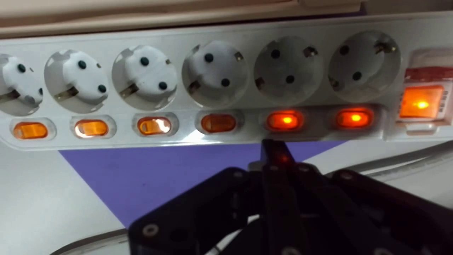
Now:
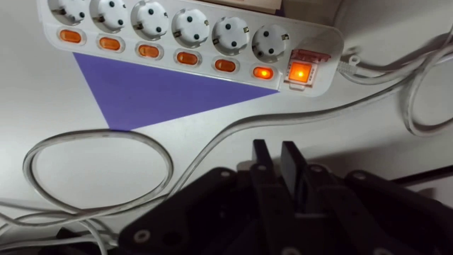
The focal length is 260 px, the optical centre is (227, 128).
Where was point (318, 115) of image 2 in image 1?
[440, 153]
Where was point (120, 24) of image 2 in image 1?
[102, 92]
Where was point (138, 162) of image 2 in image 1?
out of view
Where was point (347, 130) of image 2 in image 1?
out of view
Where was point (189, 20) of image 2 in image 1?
[209, 60]
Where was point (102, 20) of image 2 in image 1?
[74, 93]
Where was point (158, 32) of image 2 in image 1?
[163, 89]
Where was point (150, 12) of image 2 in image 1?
[144, 63]
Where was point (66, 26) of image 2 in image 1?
[19, 118]
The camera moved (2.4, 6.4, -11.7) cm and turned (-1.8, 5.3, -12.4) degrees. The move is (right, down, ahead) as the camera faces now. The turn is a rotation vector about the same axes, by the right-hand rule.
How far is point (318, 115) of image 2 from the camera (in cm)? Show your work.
Same point in image 1: (440, 153)
Lens distortion: small
Without the rotation = (440, 153) rotated by (1.8, -5.3, 12.4) degrees = (393, 183)
Shift in x = 393 - 318 = 75 px
Pixels from centre = 393 - 227 = 166 px
Depth = (focal length × move right - pixels from centre × move ahead) / shift = (260 × 2.4 - 166 × (-11.7)) / 75 = (624 - (-1942.2)) / 75 = 2566.2 / 75 = 34.2 cm
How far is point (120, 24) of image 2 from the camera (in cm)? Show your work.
Same point in image 1: (102, 92)
Lens distortion: small
Without the rotation = (102, 92) rotated by (1.8, -5.3, 12.4) degrees = (83, 51)
Shift in x = 83 - 120 = -37 px
Pixels from centre = 83 - 227 = -144 px
Depth = (focal length × move right - pixels from centre × move ahead) / shift = (260 × 2.4 - (-144) × (-11.7)) / (-37) = (624 - 1684.8) / (-37) = -1060.8 / (-37) = 28.7 cm
